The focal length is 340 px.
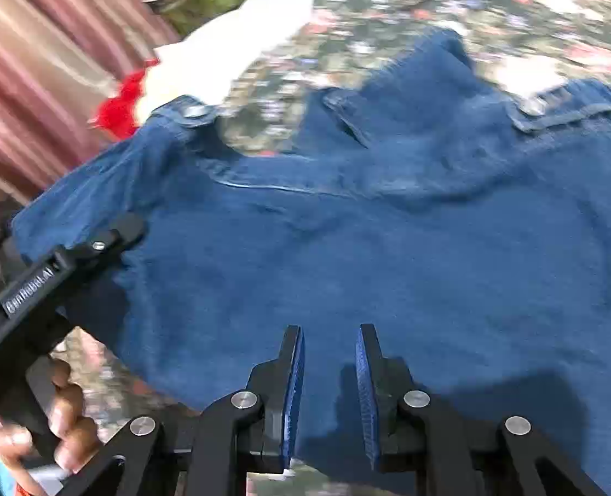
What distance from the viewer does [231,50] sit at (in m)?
0.490

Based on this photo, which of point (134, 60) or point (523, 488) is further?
point (134, 60)

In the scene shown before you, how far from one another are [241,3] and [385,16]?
3.837 ft

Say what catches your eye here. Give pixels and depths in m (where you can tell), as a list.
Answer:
- floral bedspread [546,15]: 0.263 m
- blue denim jacket [436,233]

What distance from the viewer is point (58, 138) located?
1.220m

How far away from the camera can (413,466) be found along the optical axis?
0.207 feet

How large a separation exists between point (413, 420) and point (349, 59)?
1.335 feet

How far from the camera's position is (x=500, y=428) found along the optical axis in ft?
0.197

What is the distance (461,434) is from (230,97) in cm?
45.4

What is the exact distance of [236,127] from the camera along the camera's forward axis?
14.44 inches

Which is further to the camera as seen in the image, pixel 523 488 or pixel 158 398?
pixel 158 398

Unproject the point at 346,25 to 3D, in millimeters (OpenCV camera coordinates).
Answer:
(51, -302, 383)

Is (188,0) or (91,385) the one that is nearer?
(91,385)

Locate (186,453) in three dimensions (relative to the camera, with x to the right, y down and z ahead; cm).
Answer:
(-2.8, 4.7, 6.4)

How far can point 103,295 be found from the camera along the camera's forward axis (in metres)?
0.166

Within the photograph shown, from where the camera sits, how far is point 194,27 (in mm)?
1283

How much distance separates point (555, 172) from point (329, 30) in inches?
14.50

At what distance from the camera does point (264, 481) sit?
0.564ft
